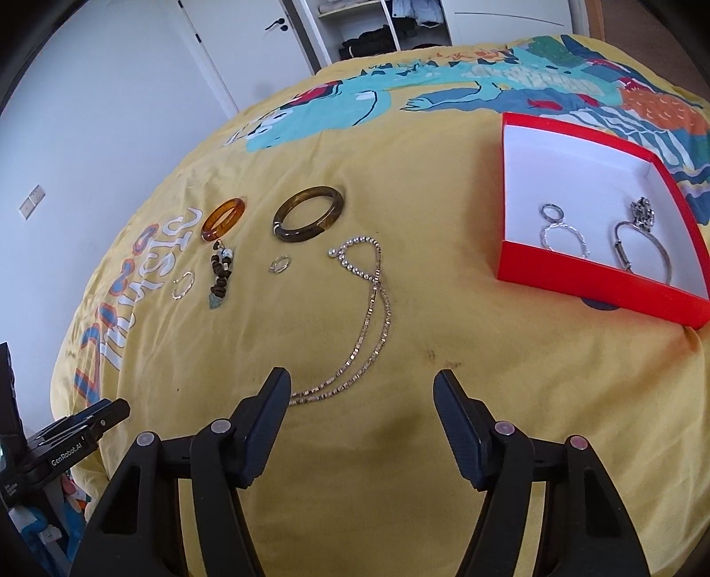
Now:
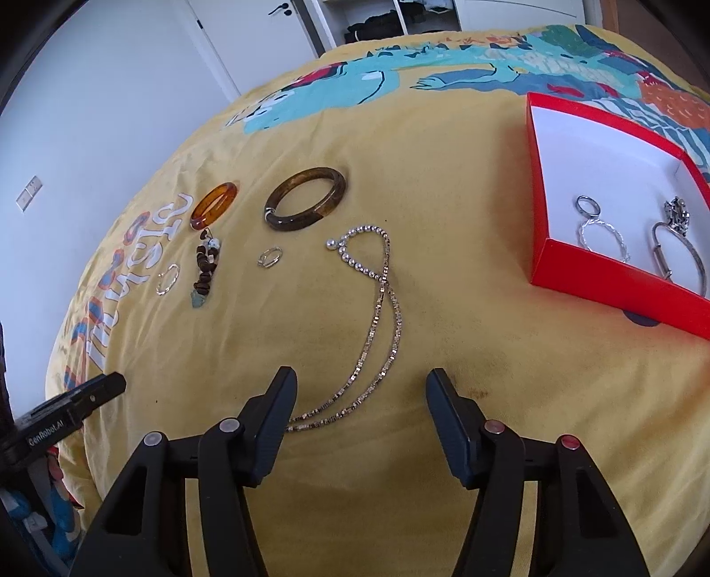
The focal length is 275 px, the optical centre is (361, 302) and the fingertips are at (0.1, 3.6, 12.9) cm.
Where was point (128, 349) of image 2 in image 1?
[146, 348]
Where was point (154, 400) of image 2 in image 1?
[175, 389]
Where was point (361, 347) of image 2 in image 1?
[358, 333]
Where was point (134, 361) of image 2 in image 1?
[153, 357]
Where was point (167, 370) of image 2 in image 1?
[188, 362]
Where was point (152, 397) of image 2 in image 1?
[173, 386]
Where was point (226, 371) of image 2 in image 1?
[243, 358]
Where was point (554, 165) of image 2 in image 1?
[521, 178]
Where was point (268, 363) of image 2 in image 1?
[281, 349]
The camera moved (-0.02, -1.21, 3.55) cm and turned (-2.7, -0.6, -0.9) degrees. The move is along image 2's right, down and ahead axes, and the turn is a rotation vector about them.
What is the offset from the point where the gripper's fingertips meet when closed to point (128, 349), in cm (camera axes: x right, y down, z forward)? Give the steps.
In image 1: (146, 348)
Lens distortion: too large to triangulate
Estimated depth ≈ 19.5 cm
Right of the camera ≈ -23.1 cm
Down from the camera ≈ 4.7 cm
Offset = (right, down, depth) - fingertips = (-23.1, 4.7, 19.5) - (0.1, 3.6, 12.9) = (-23.2, 1.1, 6.6) cm
If I closed now, would that point be between the fingertips? no
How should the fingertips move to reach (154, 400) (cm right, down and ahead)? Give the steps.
In image 1: (175, 389)
Lens distortion: too large to triangulate
Estimated depth ≈ 15.6 cm
Right of the camera ≈ -15.9 cm
Down from the camera ≈ 7.5 cm
Offset = (right, down, depth) - fingertips = (-15.9, 7.5, 15.6) - (0.1, 3.6, 12.9) = (-16.0, 3.9, 2.7) cm
If I closed now, would that point be between the fingertips? no
